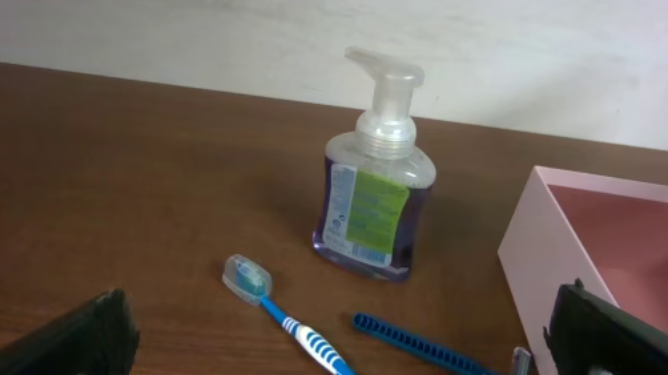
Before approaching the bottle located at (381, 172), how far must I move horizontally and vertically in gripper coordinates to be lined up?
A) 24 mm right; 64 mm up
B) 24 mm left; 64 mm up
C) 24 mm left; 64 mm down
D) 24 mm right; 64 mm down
D)
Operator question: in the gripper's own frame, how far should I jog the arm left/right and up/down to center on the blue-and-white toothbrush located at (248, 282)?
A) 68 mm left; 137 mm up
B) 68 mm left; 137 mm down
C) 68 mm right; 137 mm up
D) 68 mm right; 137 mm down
B)
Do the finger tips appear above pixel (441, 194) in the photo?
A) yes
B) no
B)
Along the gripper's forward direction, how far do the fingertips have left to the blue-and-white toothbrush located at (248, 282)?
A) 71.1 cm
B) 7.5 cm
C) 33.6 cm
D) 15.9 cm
D)
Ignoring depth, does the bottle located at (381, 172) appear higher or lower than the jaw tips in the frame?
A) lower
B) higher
B)
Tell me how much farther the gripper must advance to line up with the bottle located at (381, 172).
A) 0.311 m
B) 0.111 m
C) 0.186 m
C)
